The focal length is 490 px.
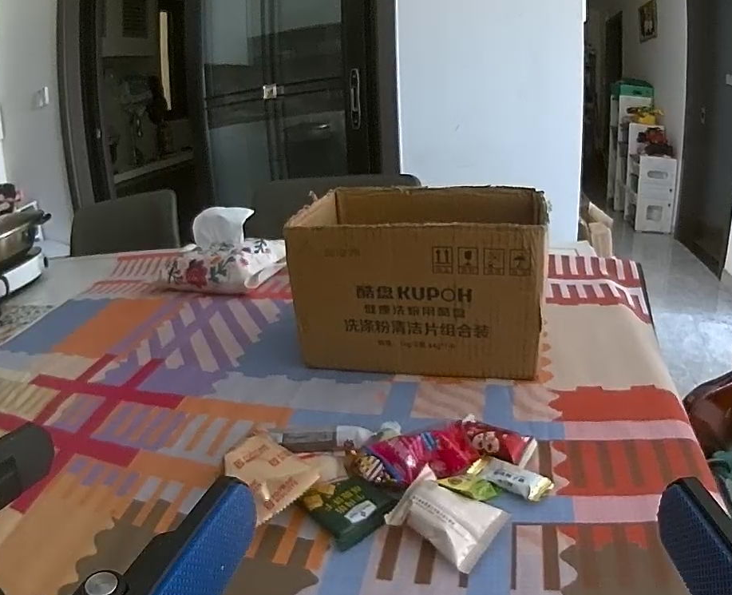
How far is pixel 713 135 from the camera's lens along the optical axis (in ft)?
8.386

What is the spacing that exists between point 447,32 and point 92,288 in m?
1.249

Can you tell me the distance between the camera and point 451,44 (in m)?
1.414

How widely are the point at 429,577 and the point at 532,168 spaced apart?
1476mm

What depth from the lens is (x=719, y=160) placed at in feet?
8.130

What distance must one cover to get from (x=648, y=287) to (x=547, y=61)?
5.239 feet

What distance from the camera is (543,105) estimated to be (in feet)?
4.660

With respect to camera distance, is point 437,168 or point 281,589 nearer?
point 281,589

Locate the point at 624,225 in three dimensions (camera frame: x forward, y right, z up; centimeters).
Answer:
(350.3, 202.7, 60.6)

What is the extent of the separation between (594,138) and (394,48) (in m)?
3.807

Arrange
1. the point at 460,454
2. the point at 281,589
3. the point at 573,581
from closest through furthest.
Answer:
the point at 573,581 < the point at 281,589 < the point at 460,454

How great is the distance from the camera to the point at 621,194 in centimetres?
372.3

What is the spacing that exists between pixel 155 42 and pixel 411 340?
3345 millimetres

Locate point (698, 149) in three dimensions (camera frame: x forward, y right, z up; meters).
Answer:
(2.806, 2.299, 1.116)

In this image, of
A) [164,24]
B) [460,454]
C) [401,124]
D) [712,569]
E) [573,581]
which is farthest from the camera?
[164,24]

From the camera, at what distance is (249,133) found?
71.68 inches

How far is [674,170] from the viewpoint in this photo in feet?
9.987

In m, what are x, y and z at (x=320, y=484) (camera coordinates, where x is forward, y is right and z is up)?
(0.324, -0.035, -0.128)

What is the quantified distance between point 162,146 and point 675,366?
11.486ft

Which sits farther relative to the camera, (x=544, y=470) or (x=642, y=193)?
(x=642, y=193)

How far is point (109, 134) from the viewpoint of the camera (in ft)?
8.784

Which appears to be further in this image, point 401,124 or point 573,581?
point 401,124

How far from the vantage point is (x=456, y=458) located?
1.052 ft
